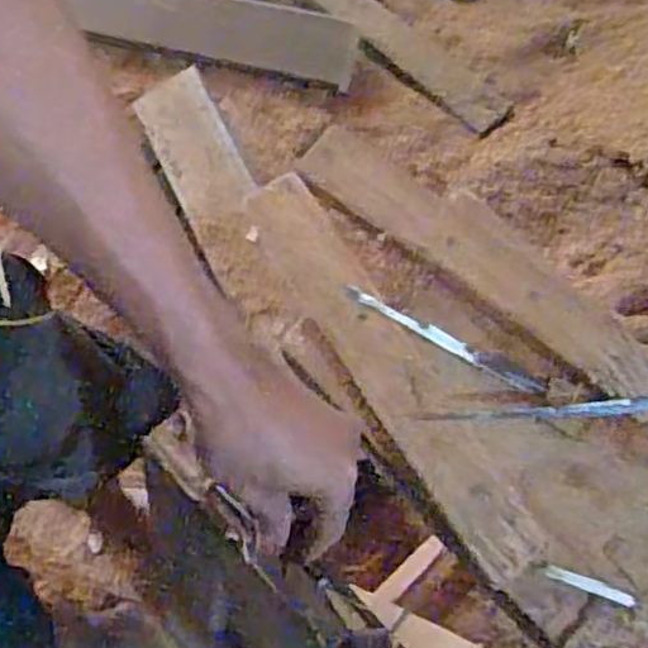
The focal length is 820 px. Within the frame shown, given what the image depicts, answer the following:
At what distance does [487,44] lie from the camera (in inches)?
54.59

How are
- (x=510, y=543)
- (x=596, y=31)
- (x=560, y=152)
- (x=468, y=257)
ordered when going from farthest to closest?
(x=596, y=31) > (x=560, y=152) > (x=468, y=257) > (x=510, y=543)

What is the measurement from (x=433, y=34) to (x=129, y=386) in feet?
3.622

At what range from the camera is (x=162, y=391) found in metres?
0.507

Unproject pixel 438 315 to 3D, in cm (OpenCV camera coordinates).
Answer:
(6.3, -0.5, 45.3)

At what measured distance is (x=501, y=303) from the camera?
1.473 feet

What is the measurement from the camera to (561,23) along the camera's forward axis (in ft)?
4.508

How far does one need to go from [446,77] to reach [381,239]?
978 mm

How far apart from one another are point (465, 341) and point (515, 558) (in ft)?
0.380

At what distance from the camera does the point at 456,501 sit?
414 millimetres

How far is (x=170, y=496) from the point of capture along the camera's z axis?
19.63 inches

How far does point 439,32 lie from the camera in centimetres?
141.1

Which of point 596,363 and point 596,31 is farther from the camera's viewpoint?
point 596,31

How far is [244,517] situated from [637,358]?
0.241 m

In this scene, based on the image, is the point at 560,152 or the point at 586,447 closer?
the point at 586,447

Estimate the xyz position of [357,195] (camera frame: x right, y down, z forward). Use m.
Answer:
(0.019, -0.073, 0.461)

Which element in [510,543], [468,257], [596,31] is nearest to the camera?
[510,543]

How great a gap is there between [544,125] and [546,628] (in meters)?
0.962

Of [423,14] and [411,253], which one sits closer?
[411,253]

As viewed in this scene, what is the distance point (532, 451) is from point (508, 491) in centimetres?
3.2

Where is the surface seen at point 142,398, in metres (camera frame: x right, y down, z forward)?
(-0.113, 0.046, 0.505)

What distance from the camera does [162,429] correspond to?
0.506 metres

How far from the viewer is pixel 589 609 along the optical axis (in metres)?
0.418
